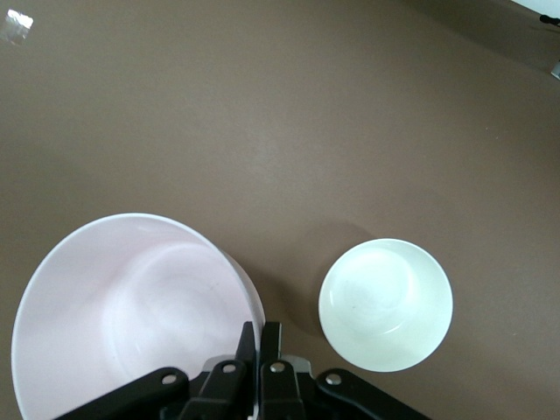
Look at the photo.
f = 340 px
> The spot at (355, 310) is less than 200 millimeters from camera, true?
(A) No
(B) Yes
(A)
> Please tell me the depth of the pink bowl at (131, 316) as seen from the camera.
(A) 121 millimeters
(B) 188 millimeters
(B)
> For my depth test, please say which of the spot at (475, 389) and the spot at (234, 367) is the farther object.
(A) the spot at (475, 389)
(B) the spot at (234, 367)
(A)
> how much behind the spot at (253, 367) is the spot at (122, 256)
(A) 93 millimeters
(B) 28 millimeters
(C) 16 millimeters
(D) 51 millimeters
(D)
